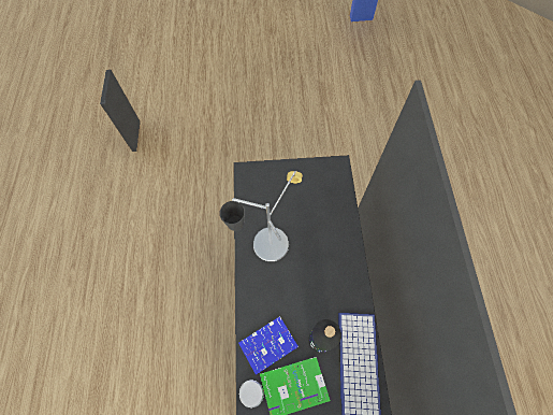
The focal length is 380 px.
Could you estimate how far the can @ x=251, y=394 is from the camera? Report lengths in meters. 1.32 meters
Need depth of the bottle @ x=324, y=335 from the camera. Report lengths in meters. 1.16 meters
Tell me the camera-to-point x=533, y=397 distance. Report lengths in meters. 2.08 meters
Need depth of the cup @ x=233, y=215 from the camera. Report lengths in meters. 1.26 meters
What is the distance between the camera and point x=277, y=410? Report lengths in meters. 1.32 meters
